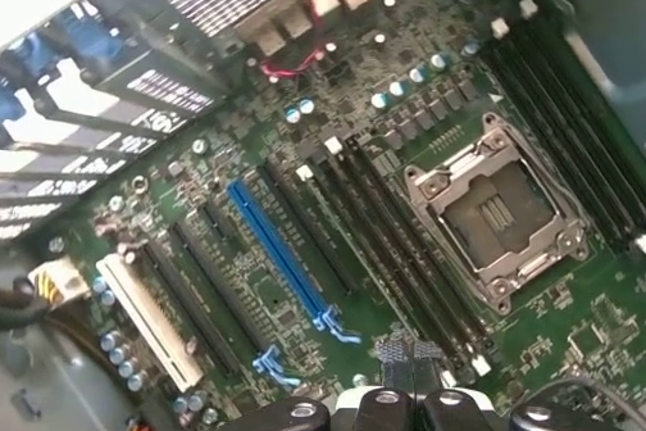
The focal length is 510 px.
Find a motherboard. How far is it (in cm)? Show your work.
Location: (438, 185)
Edge pixels: (158, 398), (611, 110)
Span in pixels = sqrt((611 - 158)^2 + (398 - 110)^2) = 537 px
Physical span ≈ 31.4 cm
Distance = focal length * physical span / span in pixels = 510 * 31.4 / 537 = 29.8 cm
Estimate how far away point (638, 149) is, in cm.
30.0
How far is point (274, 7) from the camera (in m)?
0.271
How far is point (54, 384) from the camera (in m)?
0.254
